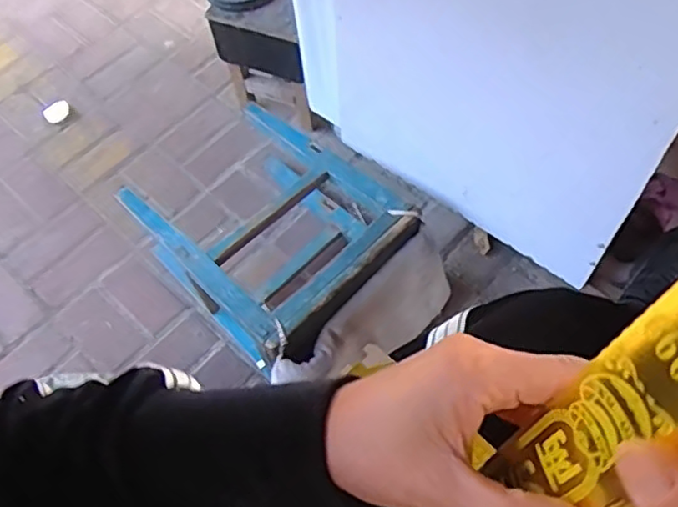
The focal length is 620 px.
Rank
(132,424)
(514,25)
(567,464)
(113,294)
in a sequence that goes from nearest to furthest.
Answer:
1. (567,464)
2. (132,424)
3. (514,25)
4. (113,294)

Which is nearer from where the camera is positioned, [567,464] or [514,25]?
[567,464]

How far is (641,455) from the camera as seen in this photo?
0.189m

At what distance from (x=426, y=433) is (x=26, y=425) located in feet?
0.718

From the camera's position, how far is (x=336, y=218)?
1.285 metres

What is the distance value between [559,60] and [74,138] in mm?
1171

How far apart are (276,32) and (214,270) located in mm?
542

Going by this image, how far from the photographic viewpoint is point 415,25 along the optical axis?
915mm

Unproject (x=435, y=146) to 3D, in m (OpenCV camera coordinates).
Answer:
(0.165, -0.184, 1.066)

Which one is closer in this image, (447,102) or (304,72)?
(447,102)

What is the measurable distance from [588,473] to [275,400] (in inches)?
6.04

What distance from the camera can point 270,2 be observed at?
4.206 feet

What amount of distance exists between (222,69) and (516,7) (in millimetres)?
953

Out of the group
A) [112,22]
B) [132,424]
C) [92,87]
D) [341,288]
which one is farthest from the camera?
[112,22]

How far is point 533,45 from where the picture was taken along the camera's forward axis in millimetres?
814

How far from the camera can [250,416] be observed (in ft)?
1.050

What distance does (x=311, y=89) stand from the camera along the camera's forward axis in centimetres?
127.7

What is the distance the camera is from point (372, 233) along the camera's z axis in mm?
1009

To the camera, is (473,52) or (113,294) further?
(113,294)

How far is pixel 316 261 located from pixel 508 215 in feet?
1.328

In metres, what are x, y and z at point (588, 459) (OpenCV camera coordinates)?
(0.088, 0.073, 0.221)

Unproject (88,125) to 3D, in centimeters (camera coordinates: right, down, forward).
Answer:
(-61.8, -31.7, 153.9)

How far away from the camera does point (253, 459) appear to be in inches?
12.86
